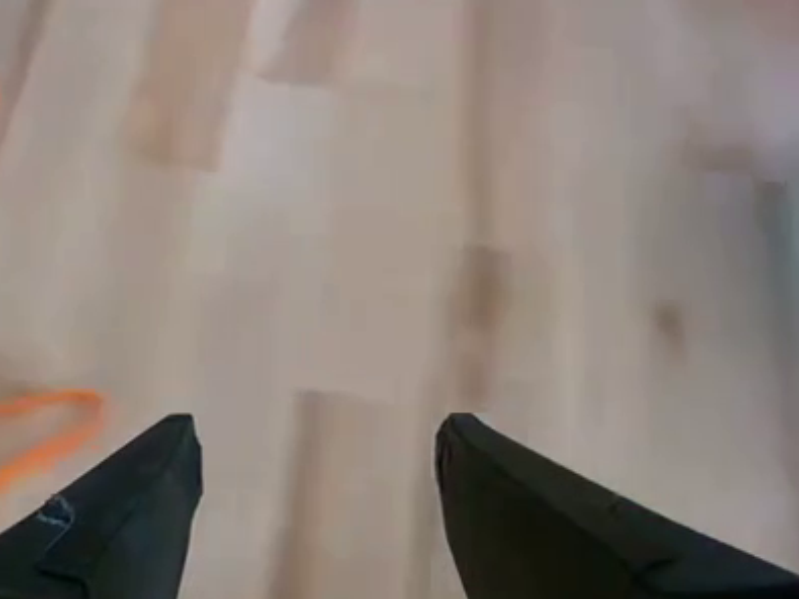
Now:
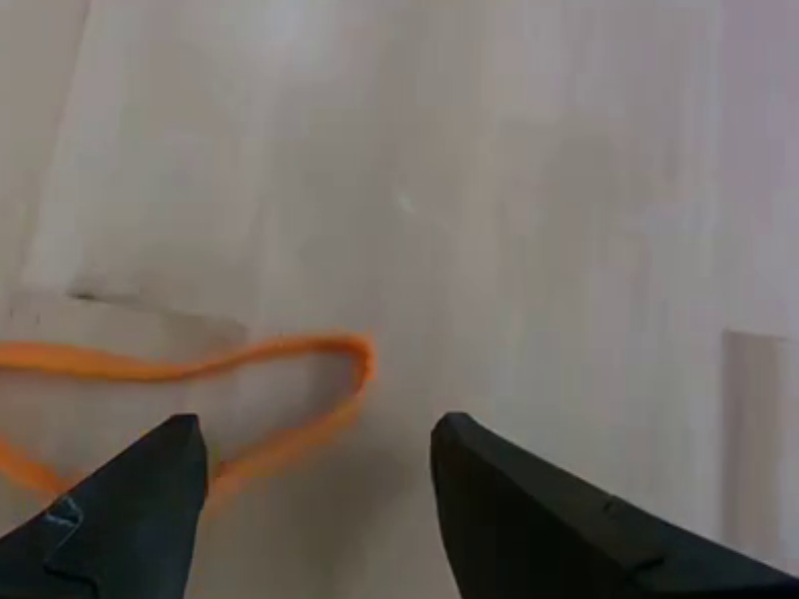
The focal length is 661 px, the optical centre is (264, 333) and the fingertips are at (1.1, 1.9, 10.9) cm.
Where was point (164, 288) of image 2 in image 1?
[0, 367]
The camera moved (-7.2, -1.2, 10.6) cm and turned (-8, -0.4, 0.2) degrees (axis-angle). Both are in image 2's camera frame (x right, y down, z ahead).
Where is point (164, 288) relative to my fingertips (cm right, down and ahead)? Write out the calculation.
Match in image 1: (0, 367)
Lens distortion: small
With the camera's turn undone = (0, 367) rotated by (8, 0.4, -0.2) degrees = (5, 275)
Disparity in x = 5 - 164 = -159 px
Pixels from centre = 5 - 264 = -259 px
Depth = (focal length × move right - pixels from centre × move ahead) / disparity = (661 × (-7.2) - (-259) × 10.6) / (-159) = (-4759.2 - (-2745.4)) / (-159) = -2013.8 / (-159) = 12.7 cm
Right of the camera = (x - centre x) × depth / focal length = (164 - 264) × 12.7 / 661 = -1.9 cm
Down from the camera = (y - centre y) × depth / focal length = (288 - 333) × 12.7 / 661 = -0.9 cm
From the fingertips = (right, down, depth) - fingertips = (-1.9, -0.9, 12.7) - (1.1, 1.9, 10.9) = (-3.0, -2.8, 1.8) cm
Would closing now pinch that exact spot? no
